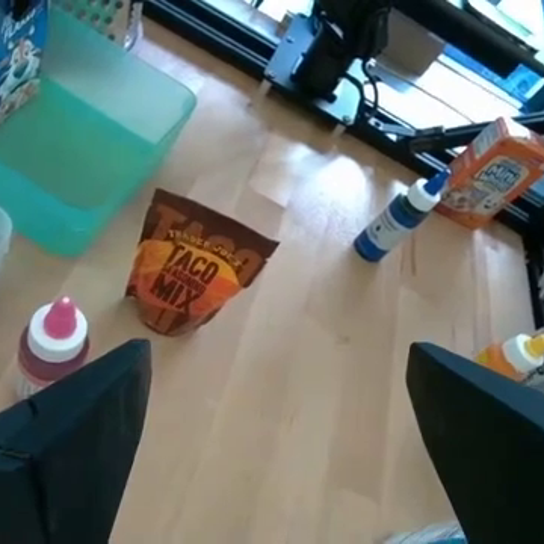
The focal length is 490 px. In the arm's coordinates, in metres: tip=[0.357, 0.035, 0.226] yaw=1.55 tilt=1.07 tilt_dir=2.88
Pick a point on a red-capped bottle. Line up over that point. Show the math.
Red-capped bottle: pixel (55, 339)
Where the gripper would land: (88, 541)
Gap right in the picture ≈ -0.046 m
Gap up in the picture ≈ 0.069 m
Picture right, in the arm's axes = (cos(yaw), sin(yaw)) = (cos(1.55), sin(1.55)) = (0.021, 1.000)
Picture up, in the arm's axes = (-sin(yaw), cos(yaw)) = (-1.000, 0.021)
Move = gap right · picture right + gap up · picture up = -0.046 · (0.021, 1.000) + 0.069 · (-1.000, 0.021) = (-0.070, -0.045) m
Goal = tip + move = (0.357, 0.035) + (-0.070, -0.045) = (0.287, -0.010) m
Length of the move = √((-0.070)² + (-0.045)²) = 0.083 m
Already lined up (within 0.02 m)? 0.083 ≥ 0.02, so no
